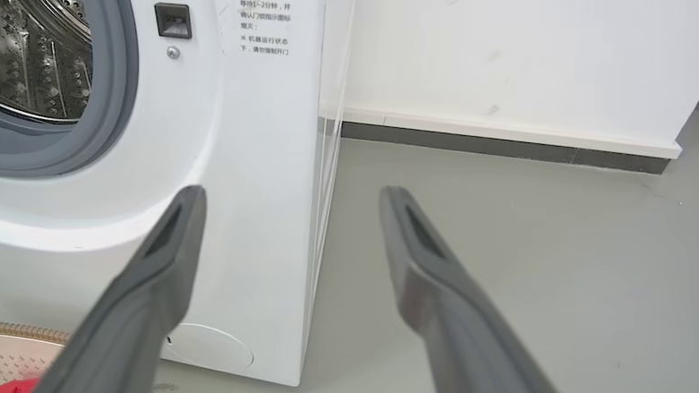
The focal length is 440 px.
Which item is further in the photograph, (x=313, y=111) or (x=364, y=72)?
(x=364, y=72)

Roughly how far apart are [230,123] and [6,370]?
1.466 feet

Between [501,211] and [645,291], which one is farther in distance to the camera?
[501,211]

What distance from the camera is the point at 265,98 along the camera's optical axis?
0.918 ft

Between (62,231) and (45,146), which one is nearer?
(45,146)

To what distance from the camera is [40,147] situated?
36.2 cm

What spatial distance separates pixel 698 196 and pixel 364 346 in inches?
30.60

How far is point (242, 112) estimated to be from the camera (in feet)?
0.947

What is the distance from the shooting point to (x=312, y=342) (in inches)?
25.08

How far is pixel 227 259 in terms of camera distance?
1.310 feet

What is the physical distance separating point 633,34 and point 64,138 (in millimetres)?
909

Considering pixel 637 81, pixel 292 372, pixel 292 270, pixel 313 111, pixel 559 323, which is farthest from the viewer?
pixel 637 81

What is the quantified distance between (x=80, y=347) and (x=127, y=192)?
0.355 meters

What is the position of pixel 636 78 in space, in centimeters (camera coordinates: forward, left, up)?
(86.9, -52.8, 22.0)

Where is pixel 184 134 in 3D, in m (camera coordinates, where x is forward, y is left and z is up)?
(0.328, 0.128, 0.048)

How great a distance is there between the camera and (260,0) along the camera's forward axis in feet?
0.778

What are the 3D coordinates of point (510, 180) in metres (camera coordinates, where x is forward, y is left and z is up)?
(0.952, -0.326, 0.035)

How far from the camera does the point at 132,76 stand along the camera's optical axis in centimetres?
29.7

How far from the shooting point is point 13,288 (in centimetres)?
48.2

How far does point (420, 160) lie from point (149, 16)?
2.517 feet

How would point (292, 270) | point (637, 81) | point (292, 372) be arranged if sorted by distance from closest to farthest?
1. point (292, 270)
2. point (292, 372)
3. point (637, 81)

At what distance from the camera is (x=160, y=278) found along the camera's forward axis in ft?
0.268
